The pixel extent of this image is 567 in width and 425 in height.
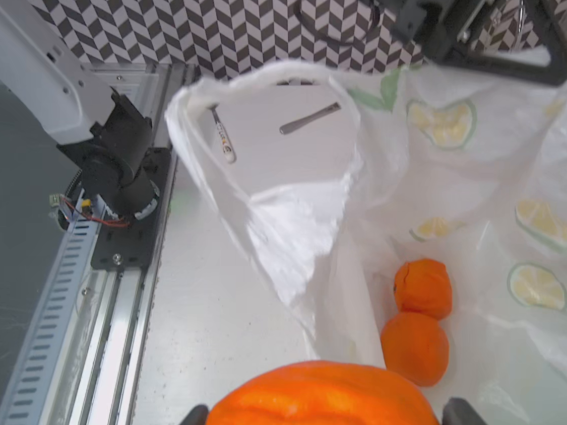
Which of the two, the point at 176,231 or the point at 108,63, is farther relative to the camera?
the point at 108,63

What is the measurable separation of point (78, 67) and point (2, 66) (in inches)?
2.31

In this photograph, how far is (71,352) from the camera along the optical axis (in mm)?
403

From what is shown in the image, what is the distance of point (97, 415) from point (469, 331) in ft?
1.443

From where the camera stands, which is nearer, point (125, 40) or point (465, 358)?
point (465, 358)

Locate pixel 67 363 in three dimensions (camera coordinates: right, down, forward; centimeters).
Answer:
(-24.3, 16.1, 39.7)

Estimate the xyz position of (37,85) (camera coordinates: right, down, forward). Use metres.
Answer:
(-0.226, -0.108, 0.336)

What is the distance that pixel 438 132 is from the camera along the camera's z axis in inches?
9.15

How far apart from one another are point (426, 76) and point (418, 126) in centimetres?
3.2

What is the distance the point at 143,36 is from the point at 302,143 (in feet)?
1.141

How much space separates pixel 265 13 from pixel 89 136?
0.375 m

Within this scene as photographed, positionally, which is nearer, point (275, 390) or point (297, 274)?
point (275, 390)

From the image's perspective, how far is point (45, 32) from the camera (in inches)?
13.16

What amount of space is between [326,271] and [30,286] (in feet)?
1.431

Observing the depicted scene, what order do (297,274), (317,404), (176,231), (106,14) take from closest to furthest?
(317,404) < (297,274) < (176,231) < (106,14)

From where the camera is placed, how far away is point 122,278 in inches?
17.86

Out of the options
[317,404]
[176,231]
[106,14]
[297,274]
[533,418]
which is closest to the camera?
[317,404]

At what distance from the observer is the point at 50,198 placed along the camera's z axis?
0.522 meters

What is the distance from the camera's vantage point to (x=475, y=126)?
0.221 metres

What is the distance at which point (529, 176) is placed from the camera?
0.243 m

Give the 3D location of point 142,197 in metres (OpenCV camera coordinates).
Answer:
(-0.188, -0.018, 0.476)

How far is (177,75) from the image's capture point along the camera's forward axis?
67.8 cm

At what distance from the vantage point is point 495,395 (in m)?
0.364
